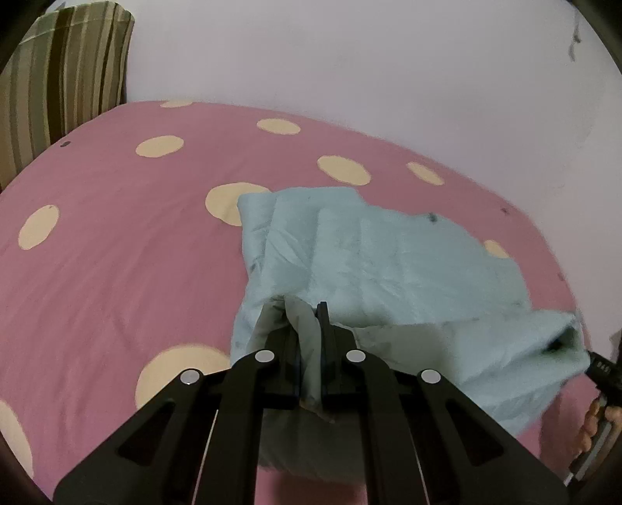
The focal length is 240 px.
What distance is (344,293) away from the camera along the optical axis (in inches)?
8.74

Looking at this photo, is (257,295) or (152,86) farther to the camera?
(152,86)

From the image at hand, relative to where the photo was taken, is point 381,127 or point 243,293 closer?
point 243,293

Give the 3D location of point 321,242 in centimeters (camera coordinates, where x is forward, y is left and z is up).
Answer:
(26.4, -1.2, 0.9)

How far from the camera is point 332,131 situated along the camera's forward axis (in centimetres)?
61.1

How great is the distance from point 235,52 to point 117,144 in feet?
1.453

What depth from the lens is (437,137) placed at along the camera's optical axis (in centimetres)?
65.6

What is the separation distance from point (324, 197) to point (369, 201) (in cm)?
11.2

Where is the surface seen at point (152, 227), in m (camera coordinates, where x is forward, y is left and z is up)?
(0.262, 0.203, 0.030)

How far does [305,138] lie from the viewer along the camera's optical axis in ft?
1.768

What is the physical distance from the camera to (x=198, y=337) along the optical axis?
196 mm

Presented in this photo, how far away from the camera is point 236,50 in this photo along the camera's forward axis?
0.517 metres

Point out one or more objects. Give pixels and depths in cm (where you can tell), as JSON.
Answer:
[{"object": "bed", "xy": [117, 272], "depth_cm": 20.7}, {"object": "jacket", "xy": [389, 268], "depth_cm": 26.2}, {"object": "striped cushion", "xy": [58, 97]}, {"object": "pale wall", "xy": [350, 58], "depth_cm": 52.5}]

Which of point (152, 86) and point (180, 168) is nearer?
point (180, 168)

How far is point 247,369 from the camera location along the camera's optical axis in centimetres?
6.5

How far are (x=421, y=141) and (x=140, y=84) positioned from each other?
104.0 centimetres

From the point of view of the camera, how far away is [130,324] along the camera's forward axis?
17.8 centimetres

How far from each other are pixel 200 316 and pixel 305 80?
68.8 centimetres
